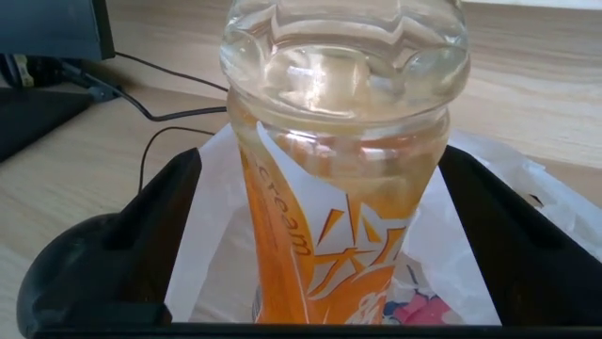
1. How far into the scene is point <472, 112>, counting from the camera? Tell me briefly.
The scene depth at point <472, 112> is 34.3 centimeters.
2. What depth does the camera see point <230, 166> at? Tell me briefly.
Point <230, 166> lies at roughly 18.0 centimeters from the camera.
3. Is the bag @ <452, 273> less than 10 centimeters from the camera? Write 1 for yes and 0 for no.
0
